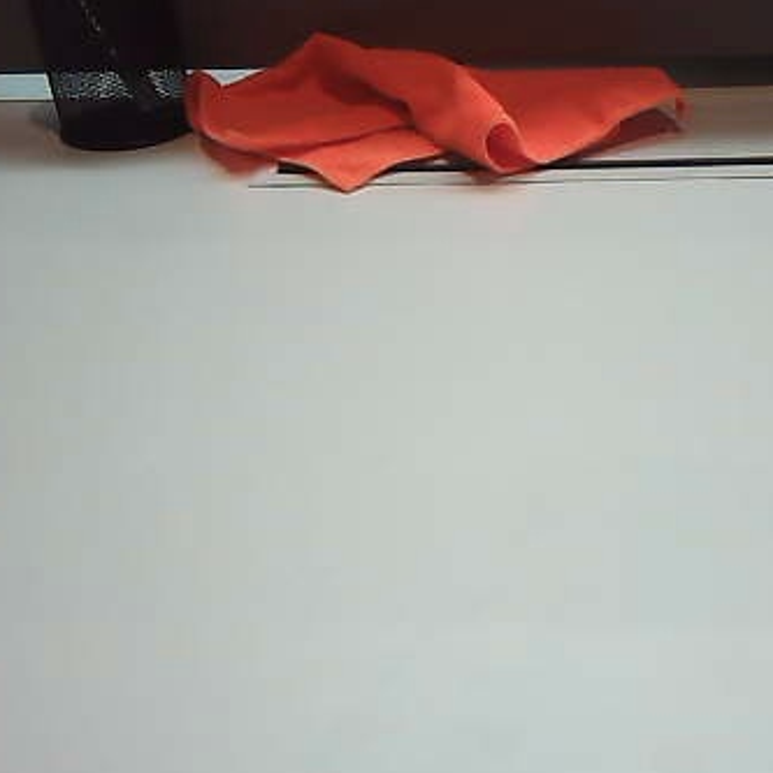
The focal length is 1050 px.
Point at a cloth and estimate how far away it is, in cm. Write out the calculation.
Pixel: (342, 110)
Endpoints: (186, 96), (601, 139)
Span in the image = sqrt((601 - 186)^2 + (139 - 96)^2) = 417 px
Real span: about 25.6 cm
Distance from the camera = focal length * real span / span in the image = 1050 * 25.6 / 417 = 64.5 cm
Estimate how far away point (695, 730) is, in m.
0.265
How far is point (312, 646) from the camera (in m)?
0.295
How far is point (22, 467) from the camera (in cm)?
37.2
